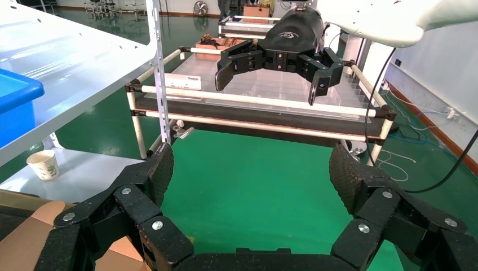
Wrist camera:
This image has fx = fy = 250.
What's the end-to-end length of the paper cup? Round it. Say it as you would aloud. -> four inches
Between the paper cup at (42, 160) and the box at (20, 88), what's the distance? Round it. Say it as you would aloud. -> twenty-three inches
